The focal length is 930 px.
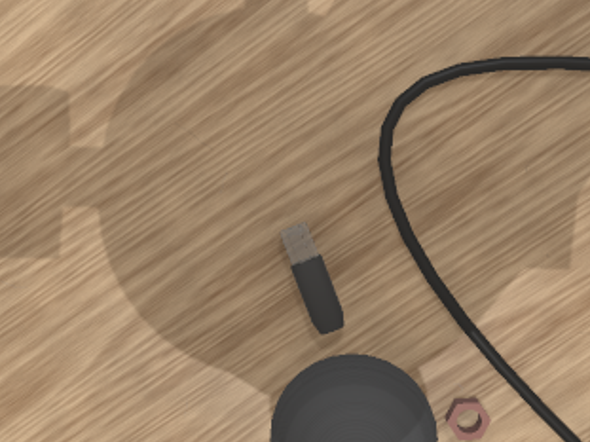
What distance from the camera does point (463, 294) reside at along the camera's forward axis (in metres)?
0.401

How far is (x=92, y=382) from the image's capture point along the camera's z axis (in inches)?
16.07

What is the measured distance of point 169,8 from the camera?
39.4 cm

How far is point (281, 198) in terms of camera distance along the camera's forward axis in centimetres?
40.0

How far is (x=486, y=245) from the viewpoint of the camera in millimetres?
400

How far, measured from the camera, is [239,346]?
0.405 metres

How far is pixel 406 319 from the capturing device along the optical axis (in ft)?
1.322

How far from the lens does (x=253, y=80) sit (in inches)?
15.59
